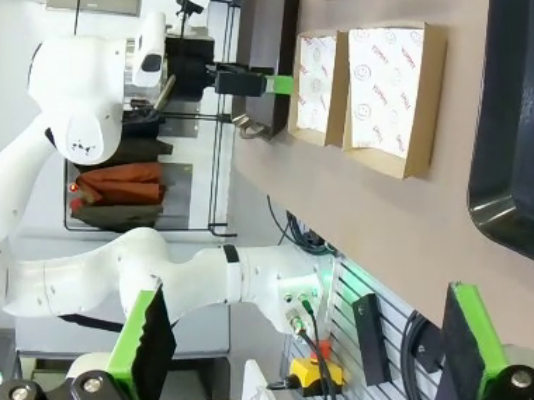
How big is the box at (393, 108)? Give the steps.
Physical size ≈ 15.1 cm
Edge pixels: (391, 175), (397, 23)
Apparent size = sqrt((397 - 391)^2 + (175 - 23)^2) = 152 px
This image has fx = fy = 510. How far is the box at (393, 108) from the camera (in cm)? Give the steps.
Distance = focal length * physical size / apparent size = 510 * 15.1 / 152 = 50.7 cm
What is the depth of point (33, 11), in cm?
380.2
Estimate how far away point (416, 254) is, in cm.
48.0
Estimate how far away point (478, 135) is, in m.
0.362
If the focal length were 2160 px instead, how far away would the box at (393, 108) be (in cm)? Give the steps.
Distance = focal length * physical size / apparent size = 2160 * 15.1 / 152 = 214.6 cm
